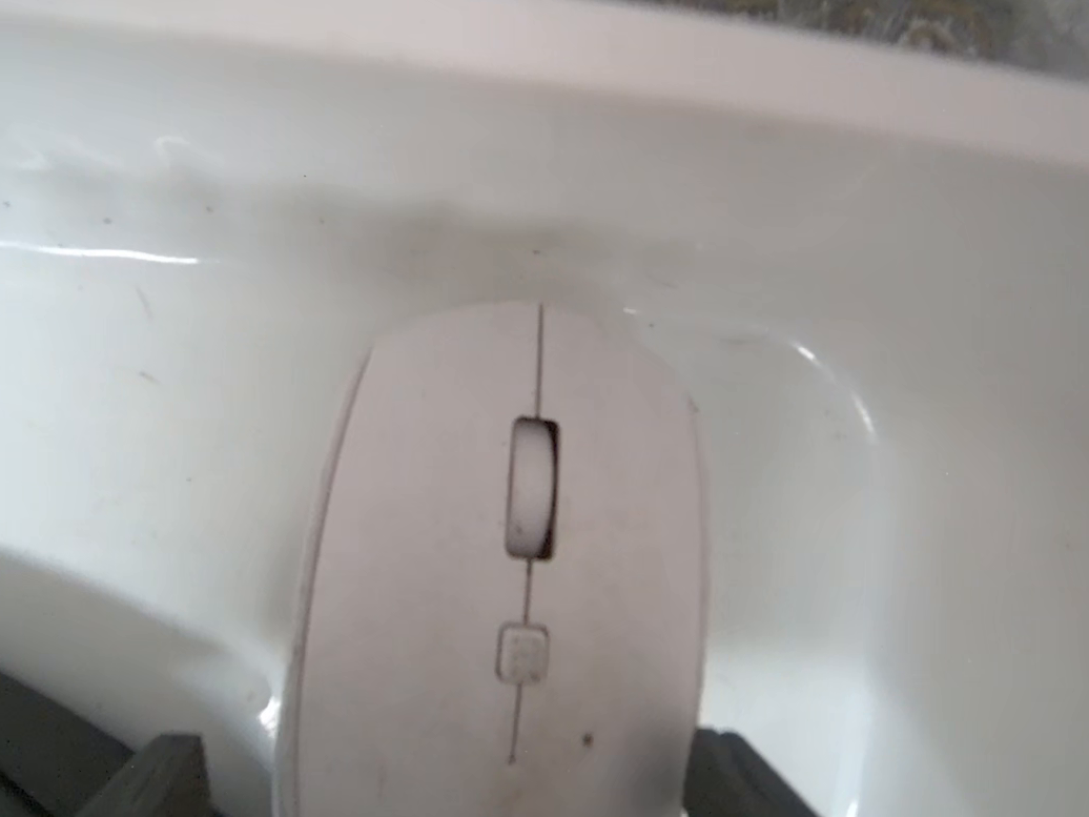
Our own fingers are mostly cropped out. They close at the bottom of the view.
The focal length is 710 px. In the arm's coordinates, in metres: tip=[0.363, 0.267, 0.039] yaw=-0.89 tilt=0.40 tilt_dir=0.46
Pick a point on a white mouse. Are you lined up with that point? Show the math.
White mouse: at (496, 668)
Where the gripper would land: (457, 769)
Gap right in the picture ≈ 0.004 m
Gap up in the picture ≈ 0.019 m
Picture right, in the arm's axes = (cos(yaw), sin(yaw)) = (cos(-0.89), sin(-0.89)) = (0.629, -0.777)
Picture up, in the arm's axes = (-sin(yaw), cos(yaw)) = (0.777, 0.629)
Move = gap right × picture right + gap up × picture up = 0.004 × (0.629, -0.777) + 0.019 × (0.777, 0.629) = (0.017, 0.009) m
Target = tip + move = (0.363, 0.267) + (0.017, 0.009) = (0.380, 0.276) m
Distance to move = √(0.017² + 0.009²) = 0.019 m
Lined up (within 0.02 m)? 0.019 < 0.02, so yes
